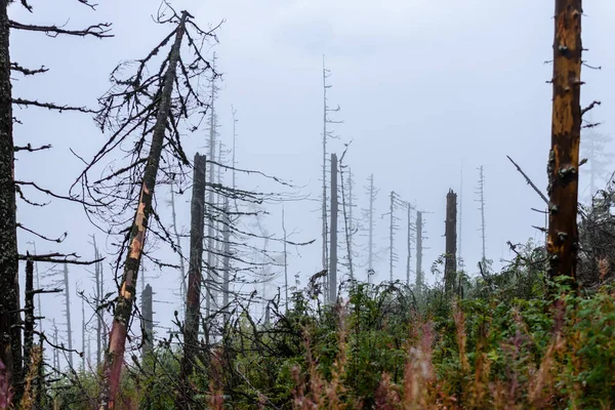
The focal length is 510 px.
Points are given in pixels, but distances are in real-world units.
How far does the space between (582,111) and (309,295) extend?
4.20 metres

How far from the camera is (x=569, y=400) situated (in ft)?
9.41

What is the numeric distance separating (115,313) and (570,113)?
6.16 m

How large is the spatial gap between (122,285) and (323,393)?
13.8 ft

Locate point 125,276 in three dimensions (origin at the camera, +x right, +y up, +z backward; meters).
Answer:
(-2.25, -0.88, -6.30)

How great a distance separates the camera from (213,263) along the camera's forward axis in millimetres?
54844

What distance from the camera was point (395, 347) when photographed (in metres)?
5.01

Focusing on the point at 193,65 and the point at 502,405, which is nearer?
the point at 502,405

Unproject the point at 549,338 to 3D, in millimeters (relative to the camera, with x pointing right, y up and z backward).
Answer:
(1667, -920, -3504)

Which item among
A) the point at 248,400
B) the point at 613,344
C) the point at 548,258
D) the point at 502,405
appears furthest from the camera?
the point at 548,258

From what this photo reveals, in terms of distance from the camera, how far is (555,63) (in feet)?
21.8

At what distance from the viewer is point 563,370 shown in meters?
3.26

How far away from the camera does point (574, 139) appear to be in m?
6.43

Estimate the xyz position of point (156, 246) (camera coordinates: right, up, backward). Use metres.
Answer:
(-2.32, -0.64, -7.83)

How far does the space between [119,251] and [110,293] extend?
1090mm

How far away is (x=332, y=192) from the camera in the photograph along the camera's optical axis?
121ft

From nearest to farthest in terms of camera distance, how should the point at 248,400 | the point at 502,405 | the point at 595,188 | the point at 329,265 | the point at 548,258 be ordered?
the point at 502,405 → the point at 248,400 → the point at 548,258 → the point at 329,265 → the point at 595,188

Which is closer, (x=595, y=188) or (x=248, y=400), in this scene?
(x=248, y=400)

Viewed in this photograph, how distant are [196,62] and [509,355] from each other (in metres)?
6.16

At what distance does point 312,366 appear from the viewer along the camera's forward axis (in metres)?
2.52

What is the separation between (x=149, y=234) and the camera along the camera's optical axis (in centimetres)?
730

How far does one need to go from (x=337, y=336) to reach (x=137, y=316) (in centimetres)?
347

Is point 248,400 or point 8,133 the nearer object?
point 248,400
